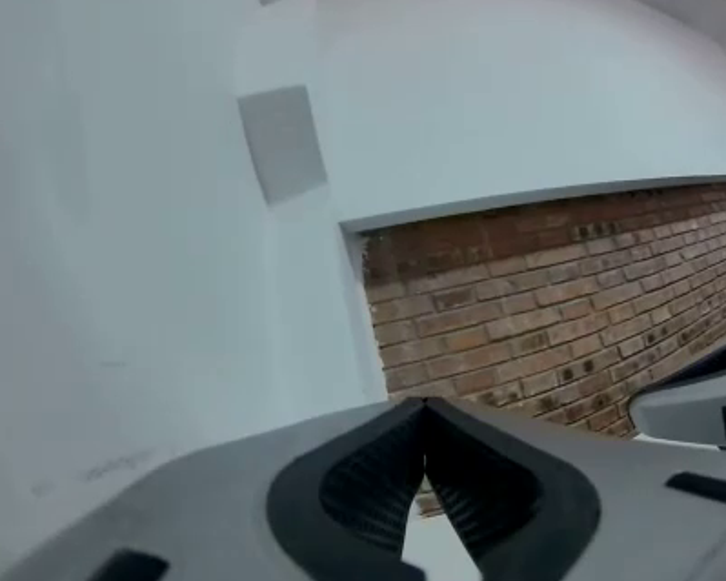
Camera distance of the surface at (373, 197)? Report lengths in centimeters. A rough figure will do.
63cm.
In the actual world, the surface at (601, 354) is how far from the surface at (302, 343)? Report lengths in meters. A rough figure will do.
0.83m.
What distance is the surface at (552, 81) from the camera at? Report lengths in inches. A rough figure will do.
25in.
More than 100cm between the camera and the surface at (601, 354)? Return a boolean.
False
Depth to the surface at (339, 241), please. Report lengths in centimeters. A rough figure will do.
62cm.
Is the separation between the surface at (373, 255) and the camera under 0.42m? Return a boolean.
False
